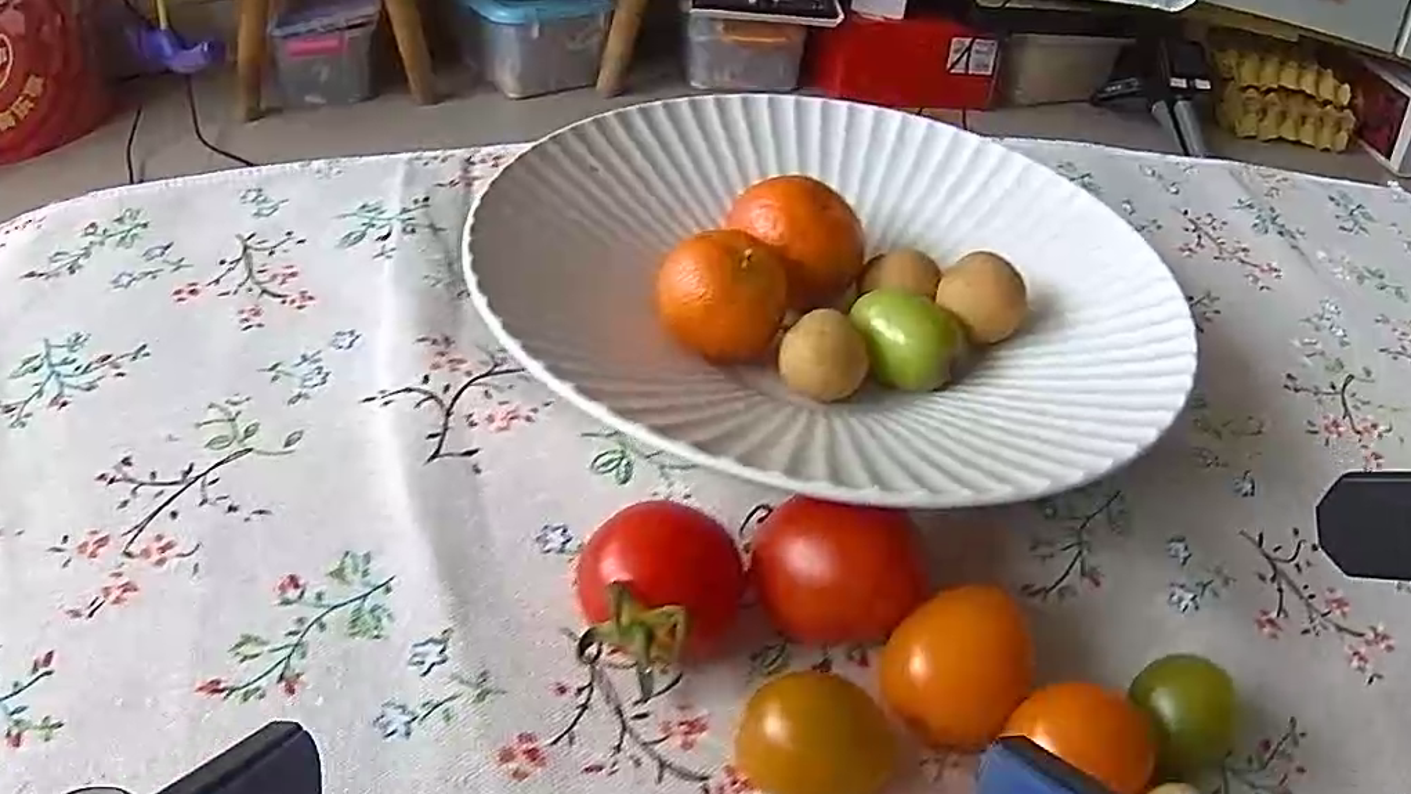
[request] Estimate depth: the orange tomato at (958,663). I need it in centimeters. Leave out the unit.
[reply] 20.4
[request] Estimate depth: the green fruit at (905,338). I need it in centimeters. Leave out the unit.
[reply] 27.5
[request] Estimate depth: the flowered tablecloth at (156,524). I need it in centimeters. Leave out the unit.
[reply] 24.9
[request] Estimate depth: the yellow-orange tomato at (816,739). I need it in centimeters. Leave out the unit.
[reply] 19.4
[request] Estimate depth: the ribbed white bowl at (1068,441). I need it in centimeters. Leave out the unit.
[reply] 23.4
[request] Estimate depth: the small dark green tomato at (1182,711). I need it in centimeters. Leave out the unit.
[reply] 20.0
